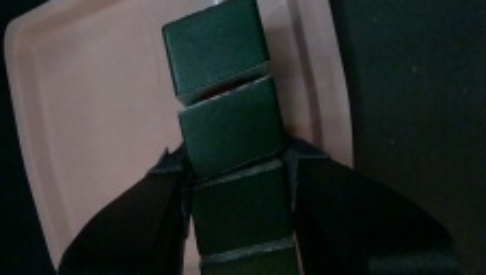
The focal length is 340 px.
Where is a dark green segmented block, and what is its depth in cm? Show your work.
Location: (219, 46)
Opposite edges: (172, 65), (263, 31)
Span in pixels = √((263 - 172)² + (65 - 31)²) = 97 px
Physical span ≈ 3.3 cm
Depth = focal length × physical span / span in pixels = 340 × 3.3 / 97 = 11.6 cm
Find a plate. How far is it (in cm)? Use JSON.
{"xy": [96, 107], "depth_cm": 19.9}
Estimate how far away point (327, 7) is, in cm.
14.9
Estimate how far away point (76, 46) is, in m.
0.198
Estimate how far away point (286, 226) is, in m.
0.121
